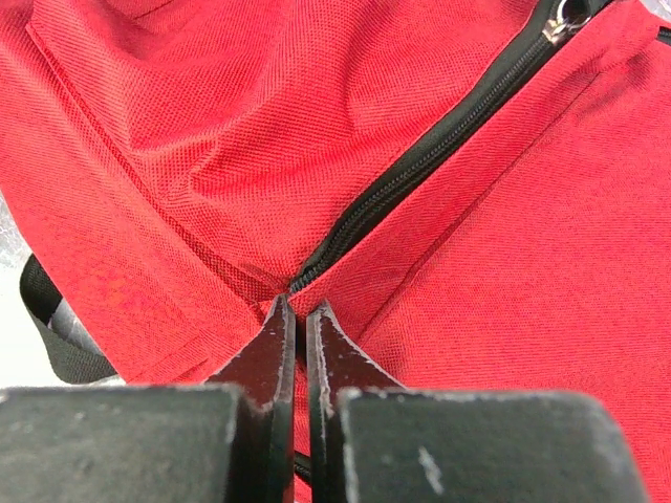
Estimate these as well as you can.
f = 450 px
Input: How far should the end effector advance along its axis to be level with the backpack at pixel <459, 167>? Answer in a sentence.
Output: Ignoring sideways offset, the backpack at pixel <459, 167> is ahead of the fingertips along the approach axis by 2 inches.
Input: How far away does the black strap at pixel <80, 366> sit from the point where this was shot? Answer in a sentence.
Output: The black strap at pixel <80, 366> lies at roughly 9 inches from the camera.
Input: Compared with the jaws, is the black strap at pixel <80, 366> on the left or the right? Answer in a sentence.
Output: In the photo, the black strap at pixel <80, 366> is found to the left of the gripper.
